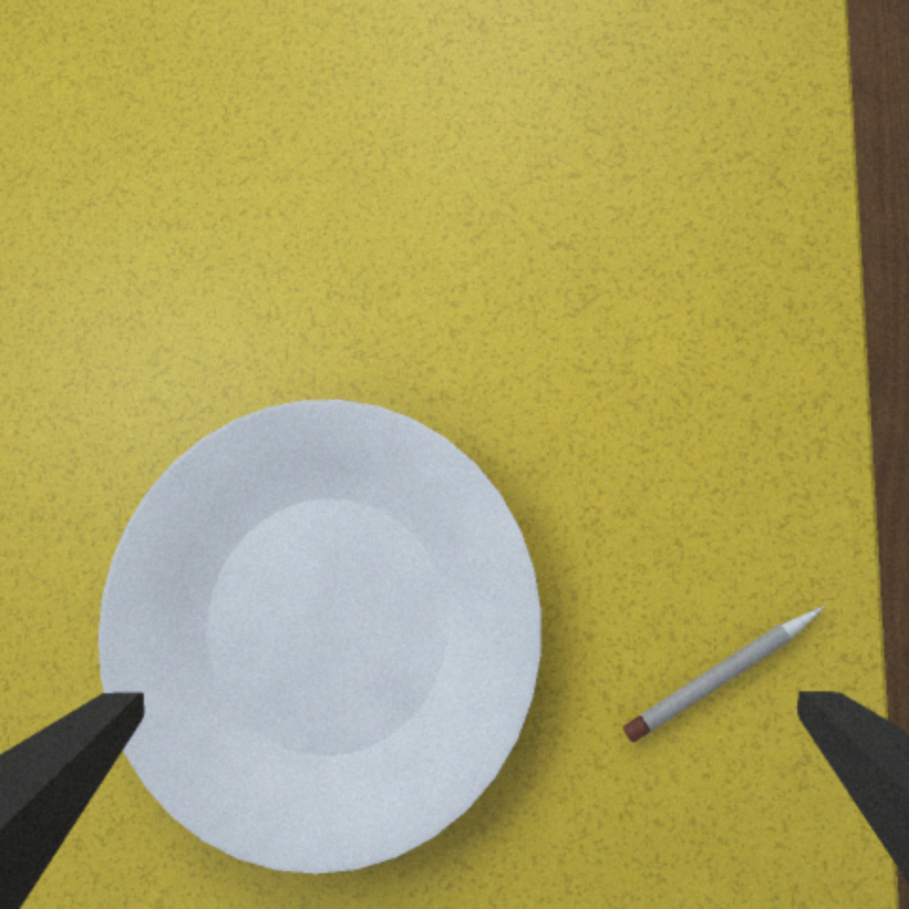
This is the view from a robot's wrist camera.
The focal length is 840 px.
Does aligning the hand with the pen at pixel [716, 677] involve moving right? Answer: yep
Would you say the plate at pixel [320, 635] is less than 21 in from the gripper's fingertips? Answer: yep
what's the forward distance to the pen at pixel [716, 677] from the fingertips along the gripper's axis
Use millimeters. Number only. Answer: 229
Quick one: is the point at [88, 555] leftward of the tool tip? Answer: yep
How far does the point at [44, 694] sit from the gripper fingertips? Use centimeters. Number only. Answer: 38.7
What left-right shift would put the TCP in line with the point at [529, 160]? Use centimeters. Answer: 3.1 to the right
